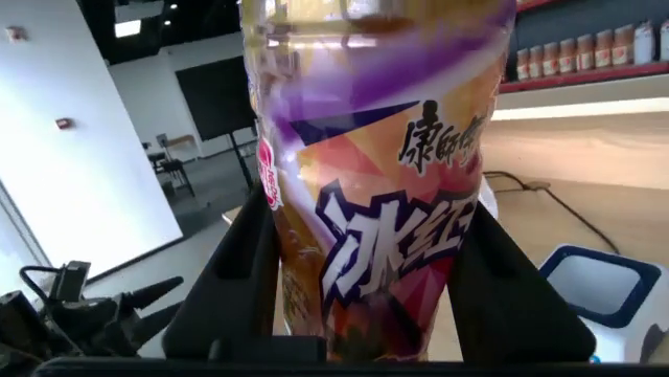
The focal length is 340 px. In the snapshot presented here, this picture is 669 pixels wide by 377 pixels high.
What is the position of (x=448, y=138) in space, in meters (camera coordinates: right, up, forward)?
(0.024, 0.011, 0.070)

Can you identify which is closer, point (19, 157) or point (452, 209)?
point (452, 209)

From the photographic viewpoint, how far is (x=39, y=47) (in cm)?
259.7

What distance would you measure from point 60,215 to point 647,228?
3530 millimetres

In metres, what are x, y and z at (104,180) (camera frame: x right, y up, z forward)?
(-1.985, 0.095, 2.921)

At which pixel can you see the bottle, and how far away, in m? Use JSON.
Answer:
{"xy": [377, 209], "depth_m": 0.074}

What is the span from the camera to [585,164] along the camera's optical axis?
0.58m

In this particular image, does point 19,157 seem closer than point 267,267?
No

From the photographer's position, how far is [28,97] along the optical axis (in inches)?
101.87

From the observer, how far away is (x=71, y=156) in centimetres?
277.2

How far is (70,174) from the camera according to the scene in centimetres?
277.9

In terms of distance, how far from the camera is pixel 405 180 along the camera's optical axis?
72mm

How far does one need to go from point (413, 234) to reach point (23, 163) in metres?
3.50

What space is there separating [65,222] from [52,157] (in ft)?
1.76

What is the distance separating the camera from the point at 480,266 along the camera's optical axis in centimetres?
8.4

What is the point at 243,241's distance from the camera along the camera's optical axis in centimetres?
9.0

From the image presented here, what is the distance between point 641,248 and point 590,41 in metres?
1.74

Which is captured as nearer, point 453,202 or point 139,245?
point 453,202
